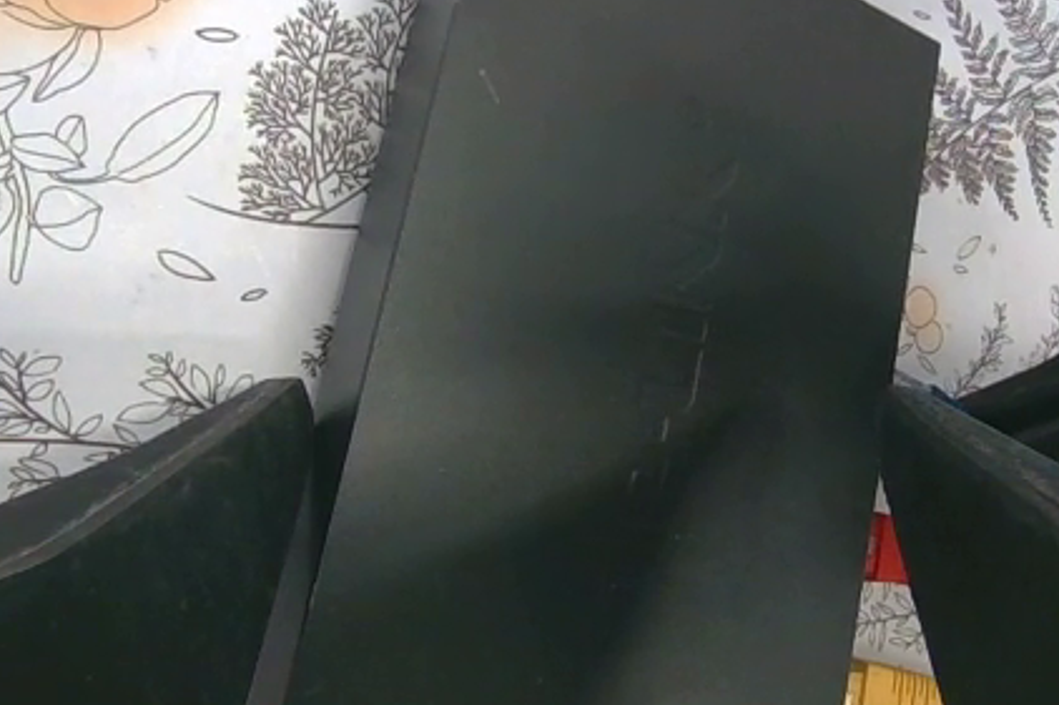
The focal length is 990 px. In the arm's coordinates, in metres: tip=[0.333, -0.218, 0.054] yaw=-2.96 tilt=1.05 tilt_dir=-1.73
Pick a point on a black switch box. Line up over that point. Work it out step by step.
Black switch box: pixel (611, 357)
Going straight down, the gripper lands at: (578, 408)
Error right in the picture ≈ 0.005 m
Error up in the picture ≈ 0.007 m
Picture right, in the arm's axes = (cos(yaw), sin(yaw)) = (cos(-2.96), sin(-2.96)) = (-0.984, -0.181)
Picture up, in the arm's axes = (-sin(yaw), cos(yaw)) = (0.181, -0.984)
Move = error right * picture right + error up * picture up = 0.005 * (-0.984, -0.181) + 0.007 * (0.181, -0.984) = (-0.004, -0.008) m
Target = tip + move = (0.333, -0.218) + (-0.004, -0.008) = (0.329, -0.226) m
Length of the move = sqrt((-0.004)^2 + (-0.008)^2) = 0.009 m
Lined up to begin with (within 0.02 m)? 0.009 < 0.02, so yes
